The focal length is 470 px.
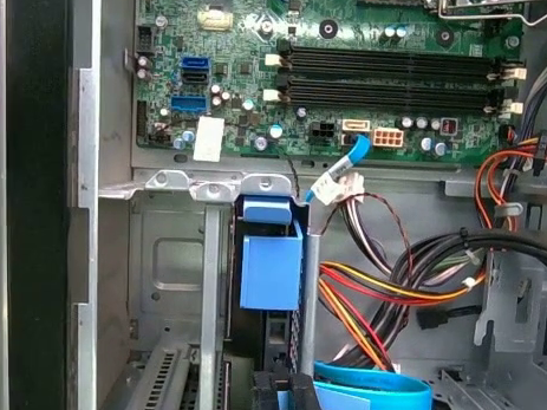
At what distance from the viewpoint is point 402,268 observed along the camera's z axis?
28.2cm

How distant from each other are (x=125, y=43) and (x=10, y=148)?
0.500 feet

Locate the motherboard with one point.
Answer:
(344, 30)

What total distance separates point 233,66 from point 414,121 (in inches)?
4.69

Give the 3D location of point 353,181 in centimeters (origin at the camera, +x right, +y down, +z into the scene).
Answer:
(5.1, -1.5, 30.3)

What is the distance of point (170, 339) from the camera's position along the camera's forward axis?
0.319m

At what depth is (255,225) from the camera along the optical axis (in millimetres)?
165

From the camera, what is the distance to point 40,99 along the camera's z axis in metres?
0.138

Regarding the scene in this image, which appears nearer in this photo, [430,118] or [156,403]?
[156,403]

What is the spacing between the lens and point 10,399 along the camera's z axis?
0.145 meters

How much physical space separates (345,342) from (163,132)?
18.8cm

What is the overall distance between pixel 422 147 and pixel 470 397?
15.6 cm

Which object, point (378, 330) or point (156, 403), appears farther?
point (378, 330)

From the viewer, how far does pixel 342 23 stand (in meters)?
0.297

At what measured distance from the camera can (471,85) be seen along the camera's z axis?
0.304 meters

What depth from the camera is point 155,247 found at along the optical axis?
1.029 ft

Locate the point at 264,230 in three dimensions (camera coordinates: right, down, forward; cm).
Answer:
(-0.3, 0.9, 16.5)

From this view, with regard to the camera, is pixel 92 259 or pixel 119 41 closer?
pixel 92 259

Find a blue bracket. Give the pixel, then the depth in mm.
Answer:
[269,258], 164 mm
